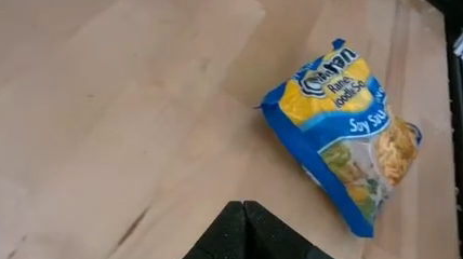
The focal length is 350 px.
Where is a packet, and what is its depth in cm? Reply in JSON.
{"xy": [346, 133], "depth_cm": 23.3}
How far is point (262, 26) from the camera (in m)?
0.319
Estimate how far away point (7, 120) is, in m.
0.180
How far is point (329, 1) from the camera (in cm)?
40.2
